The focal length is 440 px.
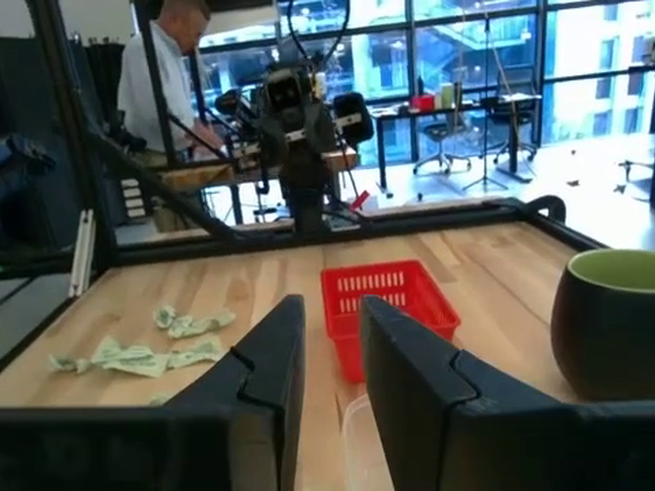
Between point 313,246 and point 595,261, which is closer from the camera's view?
point 595,261

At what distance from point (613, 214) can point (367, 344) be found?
3723 millimetres

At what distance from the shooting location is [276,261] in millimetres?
717

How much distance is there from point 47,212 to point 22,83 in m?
1.025

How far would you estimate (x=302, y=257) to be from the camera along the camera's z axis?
28.33 inches

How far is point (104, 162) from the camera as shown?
71.7 cm

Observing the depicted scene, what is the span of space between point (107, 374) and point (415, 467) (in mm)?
453

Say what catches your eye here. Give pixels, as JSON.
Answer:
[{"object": "person", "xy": [172, 67]}]

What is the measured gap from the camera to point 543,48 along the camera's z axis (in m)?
3.940

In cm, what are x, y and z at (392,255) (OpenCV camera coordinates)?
(9.7, 1.6, 68.9)

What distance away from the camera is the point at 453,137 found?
13.371 ft

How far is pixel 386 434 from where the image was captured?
87 millimetres

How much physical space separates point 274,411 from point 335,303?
452 mm

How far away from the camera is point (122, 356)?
449 millimetres

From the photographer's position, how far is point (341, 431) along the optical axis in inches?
13.67

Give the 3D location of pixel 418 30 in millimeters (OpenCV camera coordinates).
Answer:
(780, -1860, 3896)

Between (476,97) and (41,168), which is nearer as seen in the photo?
(41,168)

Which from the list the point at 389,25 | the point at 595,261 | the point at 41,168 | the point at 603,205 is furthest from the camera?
the point at 389,25
